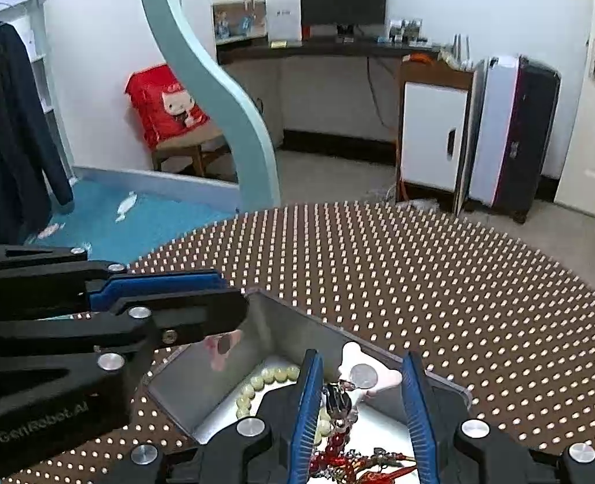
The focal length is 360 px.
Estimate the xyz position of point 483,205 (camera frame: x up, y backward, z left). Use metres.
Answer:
(0.200, -1.629, -0.926)

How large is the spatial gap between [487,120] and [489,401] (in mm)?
1515

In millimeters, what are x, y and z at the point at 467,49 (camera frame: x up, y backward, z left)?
(1074, -1581, -863)

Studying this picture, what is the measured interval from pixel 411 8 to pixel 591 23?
3.275 feet

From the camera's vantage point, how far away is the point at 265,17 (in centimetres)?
201.3

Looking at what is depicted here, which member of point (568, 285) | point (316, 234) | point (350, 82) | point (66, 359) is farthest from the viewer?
point (350, 82)

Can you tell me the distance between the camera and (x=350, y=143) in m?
2.309

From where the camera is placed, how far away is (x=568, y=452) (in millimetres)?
52

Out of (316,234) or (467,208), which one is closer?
(316,234)

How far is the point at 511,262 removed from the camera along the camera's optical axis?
1.017ft

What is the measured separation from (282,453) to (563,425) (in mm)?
219

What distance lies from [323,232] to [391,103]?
1.922 m

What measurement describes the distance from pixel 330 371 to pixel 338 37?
6.659 ft

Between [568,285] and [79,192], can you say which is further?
[79,192]

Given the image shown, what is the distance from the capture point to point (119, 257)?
2.908ft

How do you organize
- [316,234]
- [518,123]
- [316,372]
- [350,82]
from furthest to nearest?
[350,82] > [518,123] > [316,234] > [316,372]

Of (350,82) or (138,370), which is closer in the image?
(138,370)

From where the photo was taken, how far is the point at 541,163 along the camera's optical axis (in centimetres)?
132.5

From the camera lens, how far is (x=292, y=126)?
252.4 centimetres

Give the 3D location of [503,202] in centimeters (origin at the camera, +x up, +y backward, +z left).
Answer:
(21.2, -153.4, -99.2)

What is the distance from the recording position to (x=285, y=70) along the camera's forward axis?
7.482 feet

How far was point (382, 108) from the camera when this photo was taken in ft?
6.833

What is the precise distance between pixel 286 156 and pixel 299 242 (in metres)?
2.189
